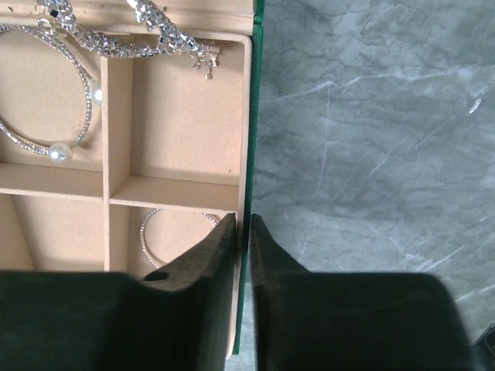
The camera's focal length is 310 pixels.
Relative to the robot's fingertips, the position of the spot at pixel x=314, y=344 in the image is lower.
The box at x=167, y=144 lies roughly 0.07 m from the fingertips.
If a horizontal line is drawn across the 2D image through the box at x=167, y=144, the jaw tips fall below it.
